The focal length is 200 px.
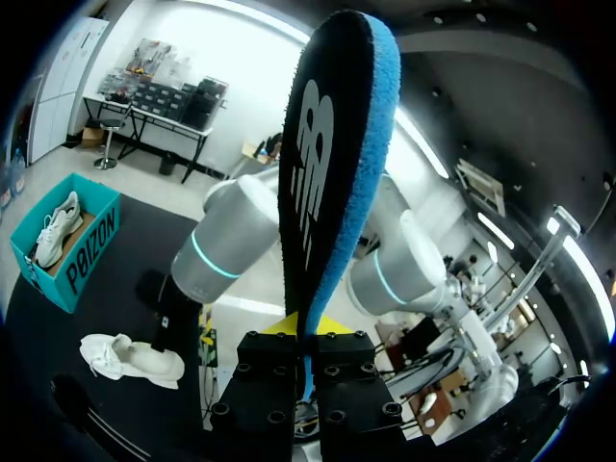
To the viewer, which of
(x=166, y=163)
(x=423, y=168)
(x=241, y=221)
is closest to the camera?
(x=241, y=221)

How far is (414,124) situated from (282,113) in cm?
211.1

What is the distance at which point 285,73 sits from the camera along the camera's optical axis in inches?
84.10

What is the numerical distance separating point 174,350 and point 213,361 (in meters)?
0.84

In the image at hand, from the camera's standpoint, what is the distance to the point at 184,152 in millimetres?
2436

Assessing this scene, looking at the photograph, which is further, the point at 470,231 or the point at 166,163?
the point at 470,231

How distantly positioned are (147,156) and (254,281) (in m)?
2.52

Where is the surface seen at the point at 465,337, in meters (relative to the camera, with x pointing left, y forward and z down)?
(-0.477, 0.423, 0.308)

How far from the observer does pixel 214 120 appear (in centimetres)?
228.2

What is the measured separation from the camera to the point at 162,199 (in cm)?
182.8

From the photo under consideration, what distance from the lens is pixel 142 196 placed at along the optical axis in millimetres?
1647

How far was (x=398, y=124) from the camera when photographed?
308.3cm

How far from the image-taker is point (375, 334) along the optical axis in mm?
2225

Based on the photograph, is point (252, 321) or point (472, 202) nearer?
point (252, 321)

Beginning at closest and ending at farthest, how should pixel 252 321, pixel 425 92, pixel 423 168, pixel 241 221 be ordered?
1. pixel 241 221
2. pixel 252 321
3. pixel 425 92
4. pixel 423 168

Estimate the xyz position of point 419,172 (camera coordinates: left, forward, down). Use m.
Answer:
(-2.384, 3.776, -1.368)

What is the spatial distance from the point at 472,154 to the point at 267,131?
387.2 centimetres

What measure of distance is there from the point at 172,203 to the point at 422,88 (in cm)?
391.2

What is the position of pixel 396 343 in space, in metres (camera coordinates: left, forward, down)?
(-0.515, 1.000, 0.630)

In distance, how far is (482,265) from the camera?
5176 millimetres

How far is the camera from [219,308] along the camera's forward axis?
4.577 feet

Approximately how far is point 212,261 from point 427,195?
5032 millimetres

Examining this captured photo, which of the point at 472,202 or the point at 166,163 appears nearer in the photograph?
the point at 166,163
